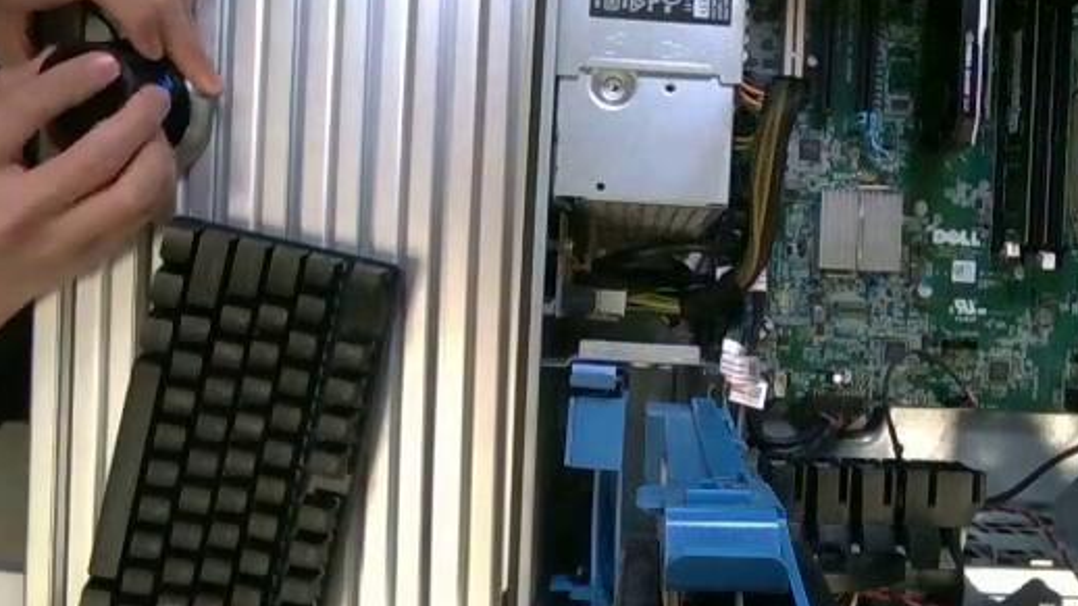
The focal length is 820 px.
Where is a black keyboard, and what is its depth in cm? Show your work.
Pixel: (236, 463)
Opposite edges: (102, 509), (333, 562)
Span in pixels = sqrt((333 - 102)**2 + (562 - 509)**2) = 237 px
Physical span ~ 12.1 cm
Distance from the camera = focal length * physical span / span in pixels = 820 * 12.1 / 237 = 41.9 cm
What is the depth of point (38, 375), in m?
0.453
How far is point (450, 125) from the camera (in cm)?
46.0
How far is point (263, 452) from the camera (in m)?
0.425
